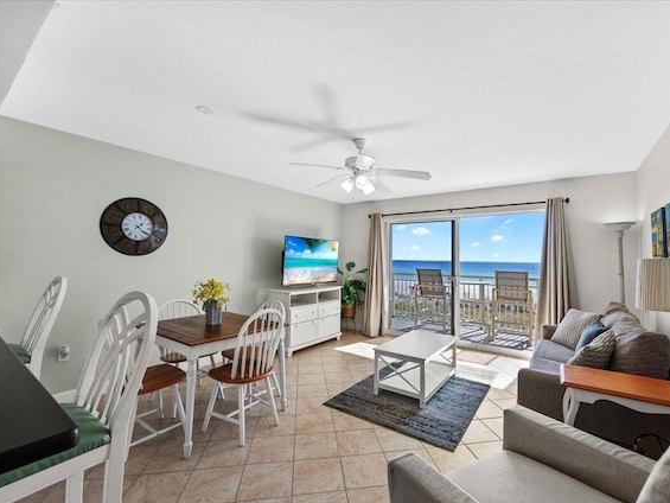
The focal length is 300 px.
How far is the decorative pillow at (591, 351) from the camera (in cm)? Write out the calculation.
Edges: (567, 363), (612, 331)
Actual size ~ 34.9 cm
Size in the image = sqrt((612 - 567)**2 + (363 - 331)**2) = 55 px
Depth = focal length * actual size / size in the image = 300 * 34.9 / 55 = 190.4 cm
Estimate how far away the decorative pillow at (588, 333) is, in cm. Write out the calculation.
Edges: (574, 349), (604, 325)
Actual size ~ 30.1 cm
Size in the image = sqrt((604 - 574)**2 + (349 - 325)**2) = 38 px
Depth = focal length * actual size / size in the image = 300 * 30.1 / 38 = 237.6 cm
